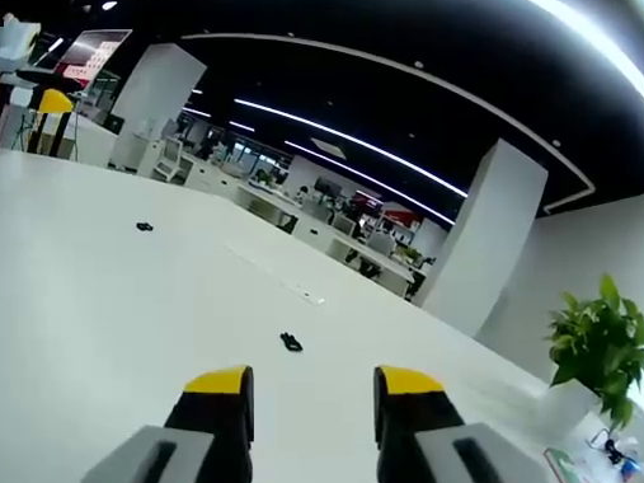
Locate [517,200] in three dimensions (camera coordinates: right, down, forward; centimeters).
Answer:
(209.8, -46.7, 229.3)

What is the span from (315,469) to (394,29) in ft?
9.52

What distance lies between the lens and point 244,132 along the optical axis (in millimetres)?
4942

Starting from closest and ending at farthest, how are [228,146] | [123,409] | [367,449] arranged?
[123,409] < [367,449] < [228,146]

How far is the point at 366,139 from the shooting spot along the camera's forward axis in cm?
448.4

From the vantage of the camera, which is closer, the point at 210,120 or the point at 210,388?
the point at 210,388

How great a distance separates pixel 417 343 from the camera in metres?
0.58

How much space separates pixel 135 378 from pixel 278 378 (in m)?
0.14

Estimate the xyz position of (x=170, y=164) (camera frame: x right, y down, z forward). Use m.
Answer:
(-2.039, -1.069, 3.124)

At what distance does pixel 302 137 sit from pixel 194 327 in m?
4.96

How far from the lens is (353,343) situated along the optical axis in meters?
0.42

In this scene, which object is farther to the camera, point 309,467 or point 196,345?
point 196,345

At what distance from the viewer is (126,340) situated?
16.9 cm

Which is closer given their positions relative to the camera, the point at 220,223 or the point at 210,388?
the point at 210,388

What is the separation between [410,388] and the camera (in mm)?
83

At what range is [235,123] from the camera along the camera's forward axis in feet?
16.26

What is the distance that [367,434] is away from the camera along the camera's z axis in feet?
0.69

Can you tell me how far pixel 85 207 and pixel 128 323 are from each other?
295 mm

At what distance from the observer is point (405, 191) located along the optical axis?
458.4cm

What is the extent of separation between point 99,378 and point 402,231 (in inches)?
188.38

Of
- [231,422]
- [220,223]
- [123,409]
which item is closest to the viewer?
[231,422]

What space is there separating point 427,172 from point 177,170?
13.124ft

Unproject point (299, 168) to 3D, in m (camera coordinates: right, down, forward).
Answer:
(-0.424, -1.379, 4.912)
